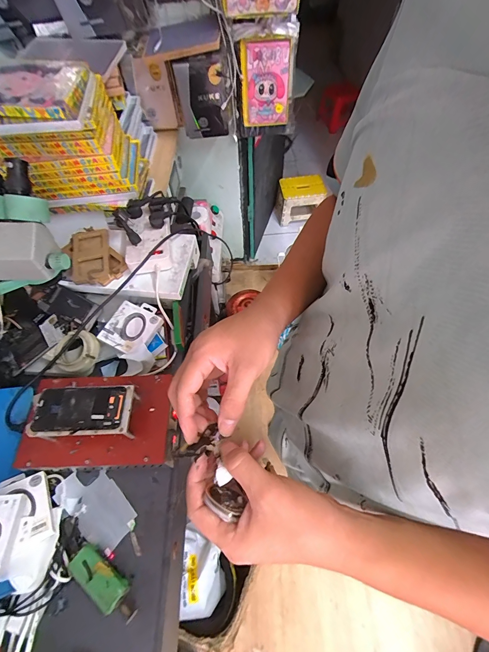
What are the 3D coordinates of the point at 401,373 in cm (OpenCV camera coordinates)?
(10.3, 3.1, 20.1)

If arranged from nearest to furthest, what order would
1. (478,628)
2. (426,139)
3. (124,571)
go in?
1. (426,139)
2. (478,628)
3. (124,571)

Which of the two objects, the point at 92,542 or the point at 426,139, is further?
the point at 92,542

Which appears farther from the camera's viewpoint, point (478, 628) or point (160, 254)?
point (160, 254)

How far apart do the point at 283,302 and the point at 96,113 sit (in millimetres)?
726

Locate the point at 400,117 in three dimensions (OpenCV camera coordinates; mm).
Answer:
(102, -137, 201)

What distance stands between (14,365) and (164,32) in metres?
0.973

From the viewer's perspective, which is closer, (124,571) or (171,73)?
(124,571)

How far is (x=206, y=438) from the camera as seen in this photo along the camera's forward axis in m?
0.303

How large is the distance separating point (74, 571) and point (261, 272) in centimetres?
154.5

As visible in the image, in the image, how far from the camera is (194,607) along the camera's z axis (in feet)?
2.780

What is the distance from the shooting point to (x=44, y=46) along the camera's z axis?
955 millimetres

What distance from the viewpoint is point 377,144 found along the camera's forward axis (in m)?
0.218

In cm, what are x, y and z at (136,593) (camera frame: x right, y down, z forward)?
(-17.3, 42.8, 49.0)

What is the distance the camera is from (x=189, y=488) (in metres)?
0.285

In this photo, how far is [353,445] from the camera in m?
0.258

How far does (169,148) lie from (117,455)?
1.009 meters

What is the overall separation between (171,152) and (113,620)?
4.014 ft

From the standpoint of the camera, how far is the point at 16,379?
2.196 ft

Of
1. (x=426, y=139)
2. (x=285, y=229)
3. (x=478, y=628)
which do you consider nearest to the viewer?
(x=426, y=139)

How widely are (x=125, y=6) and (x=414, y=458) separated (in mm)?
1444

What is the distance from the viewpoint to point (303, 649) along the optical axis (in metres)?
1.008

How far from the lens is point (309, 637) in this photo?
40.36 inches
